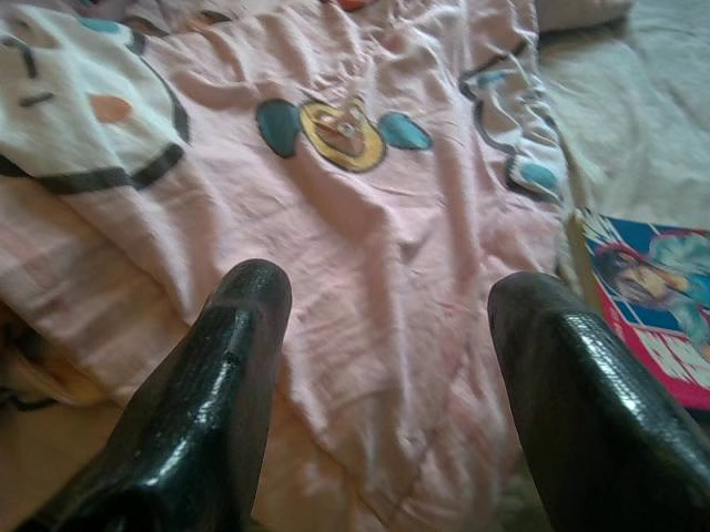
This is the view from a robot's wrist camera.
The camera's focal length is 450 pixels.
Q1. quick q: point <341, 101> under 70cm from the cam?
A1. yes

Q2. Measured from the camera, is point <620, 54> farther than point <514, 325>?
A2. yes

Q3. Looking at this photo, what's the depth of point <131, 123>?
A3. 24.8cm

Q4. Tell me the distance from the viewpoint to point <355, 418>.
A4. 23.7cm

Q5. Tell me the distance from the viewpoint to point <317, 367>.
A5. 24.3cm

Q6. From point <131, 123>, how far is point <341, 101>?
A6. 17.0cm

